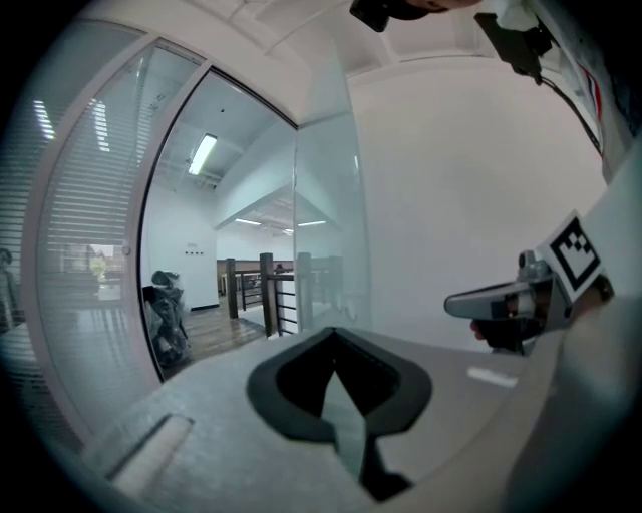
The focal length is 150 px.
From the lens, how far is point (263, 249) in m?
4.309

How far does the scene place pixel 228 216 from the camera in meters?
2.744

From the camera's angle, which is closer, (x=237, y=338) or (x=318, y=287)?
(x=318, y=287)

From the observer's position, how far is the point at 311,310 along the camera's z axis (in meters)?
1.088

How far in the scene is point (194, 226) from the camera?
9.654 ft

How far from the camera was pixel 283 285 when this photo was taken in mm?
1930

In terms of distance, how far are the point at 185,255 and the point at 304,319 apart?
11.735 ft

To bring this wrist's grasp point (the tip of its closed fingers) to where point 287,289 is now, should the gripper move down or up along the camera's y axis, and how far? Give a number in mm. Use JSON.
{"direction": "down", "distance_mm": 403}

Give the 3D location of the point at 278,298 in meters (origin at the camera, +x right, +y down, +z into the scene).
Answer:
(-0.615, 0.568, 1.866)

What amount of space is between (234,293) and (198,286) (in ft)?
4.243

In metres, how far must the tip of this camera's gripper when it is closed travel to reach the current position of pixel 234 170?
3.732

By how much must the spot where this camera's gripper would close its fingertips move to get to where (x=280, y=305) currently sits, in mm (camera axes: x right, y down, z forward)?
(-595, 604, 1743)

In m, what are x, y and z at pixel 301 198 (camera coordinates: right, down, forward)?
(-0.176, -0.404, 1.046)

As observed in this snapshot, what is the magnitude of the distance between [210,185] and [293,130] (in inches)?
143.78

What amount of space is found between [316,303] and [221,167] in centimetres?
375.3

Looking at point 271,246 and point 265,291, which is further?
point 271,246

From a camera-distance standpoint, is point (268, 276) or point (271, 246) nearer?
point (268, 276)

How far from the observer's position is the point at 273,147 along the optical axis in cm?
194.5

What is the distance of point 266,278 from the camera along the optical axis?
74.75 inches

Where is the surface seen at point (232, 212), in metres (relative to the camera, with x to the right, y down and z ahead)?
(-1.837, -0.820, 2.634)

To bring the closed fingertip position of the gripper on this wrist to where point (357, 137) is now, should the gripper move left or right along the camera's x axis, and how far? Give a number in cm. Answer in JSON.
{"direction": "right", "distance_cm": 21.3}

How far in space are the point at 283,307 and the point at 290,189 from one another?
60.14 inches

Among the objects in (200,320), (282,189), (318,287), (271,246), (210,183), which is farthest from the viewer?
(271,246)

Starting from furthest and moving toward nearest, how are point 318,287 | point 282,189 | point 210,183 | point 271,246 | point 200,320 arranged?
point 271,246, point 210,183, point 200,320, point 282,189, point 318,287

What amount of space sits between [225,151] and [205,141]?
3.624 ft

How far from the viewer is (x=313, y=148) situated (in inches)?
42.75

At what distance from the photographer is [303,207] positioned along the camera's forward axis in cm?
109.0
